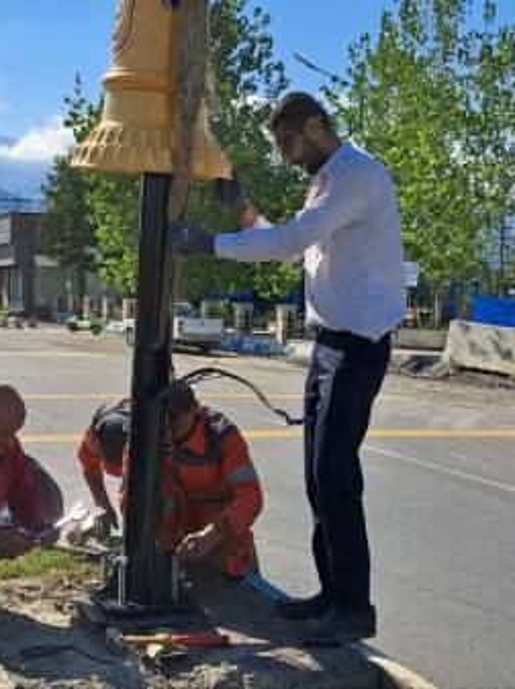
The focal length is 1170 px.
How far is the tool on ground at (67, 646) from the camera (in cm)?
394.3
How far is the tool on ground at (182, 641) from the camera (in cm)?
393.6
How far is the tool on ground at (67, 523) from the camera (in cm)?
500.0
